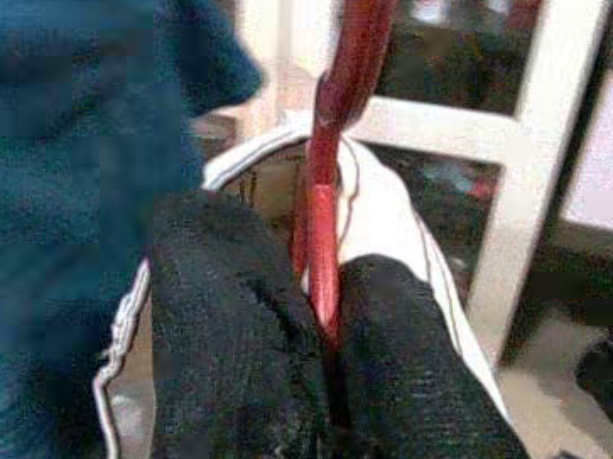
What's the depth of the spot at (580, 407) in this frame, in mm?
Approx. 1123 millimeters

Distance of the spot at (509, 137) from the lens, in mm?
Approx. 885 millimeters

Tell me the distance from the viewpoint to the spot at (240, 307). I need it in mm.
Approx. 67 millimeters

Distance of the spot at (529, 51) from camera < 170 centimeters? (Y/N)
Y

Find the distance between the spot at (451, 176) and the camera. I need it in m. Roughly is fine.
Approx. 0.95 meters

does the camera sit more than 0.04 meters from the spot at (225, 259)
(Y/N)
Y

